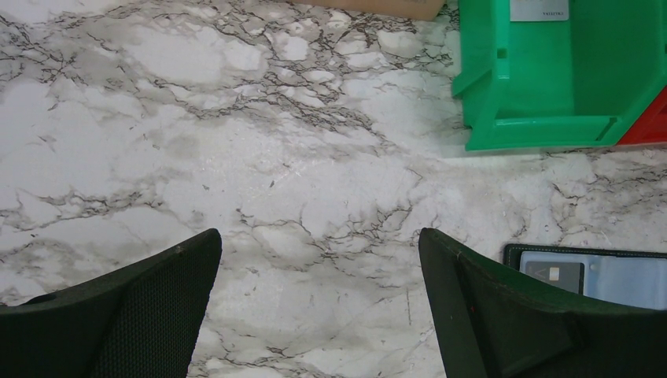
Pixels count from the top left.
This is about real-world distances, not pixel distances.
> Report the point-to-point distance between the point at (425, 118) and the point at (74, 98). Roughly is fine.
approx 297 millimeters
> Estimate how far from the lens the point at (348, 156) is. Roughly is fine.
Roughly 291 millimeters from the viewpoint.
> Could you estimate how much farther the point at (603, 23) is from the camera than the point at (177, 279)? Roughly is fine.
It's 164 millimeters deeper.
